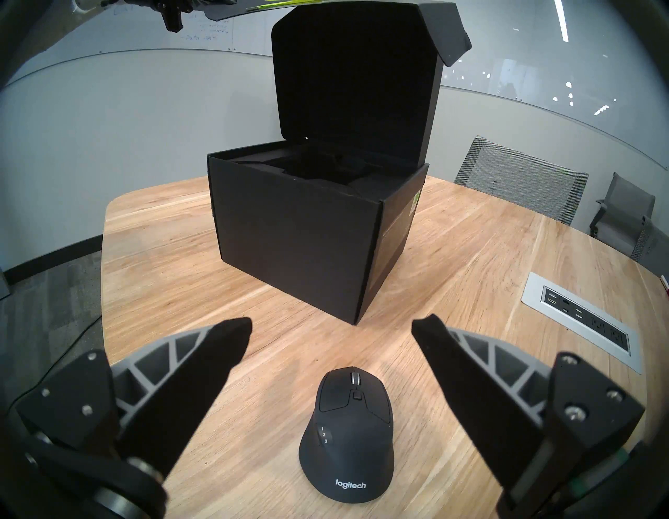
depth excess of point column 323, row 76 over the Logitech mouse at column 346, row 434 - 0.20 m
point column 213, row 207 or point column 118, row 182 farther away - Point column 118, row 182
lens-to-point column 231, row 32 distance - 1.49 m
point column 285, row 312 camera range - 0.30 m
